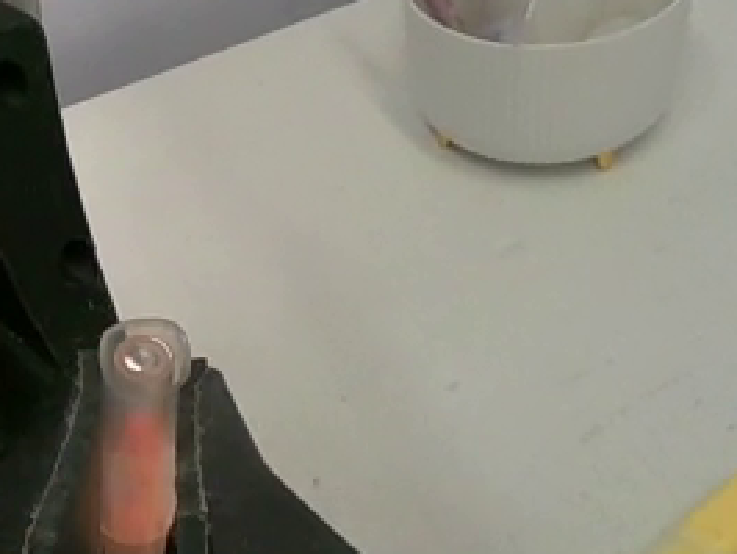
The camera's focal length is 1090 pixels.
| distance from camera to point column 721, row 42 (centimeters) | 63 |
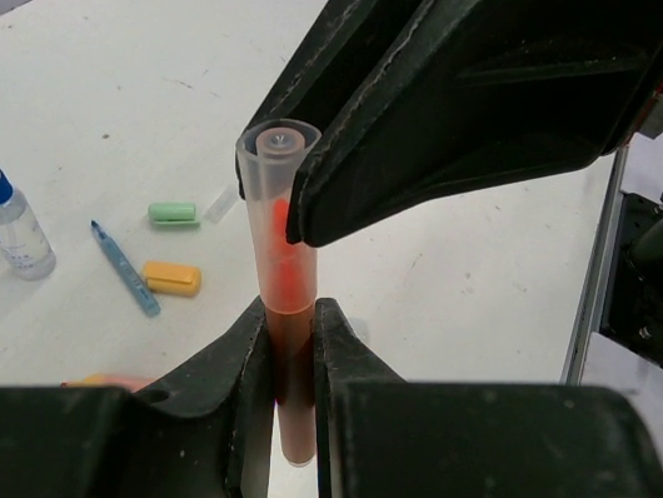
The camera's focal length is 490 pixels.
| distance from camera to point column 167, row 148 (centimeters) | 48 |
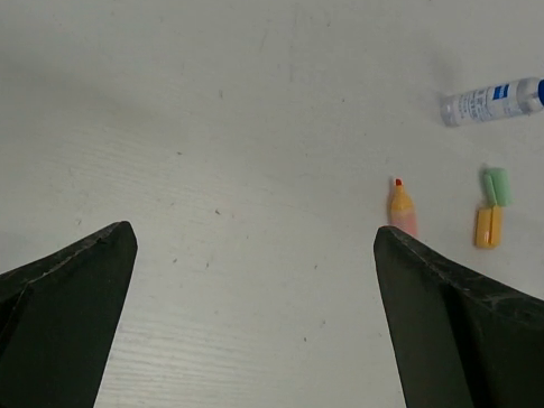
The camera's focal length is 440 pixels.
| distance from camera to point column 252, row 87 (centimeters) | 31 |
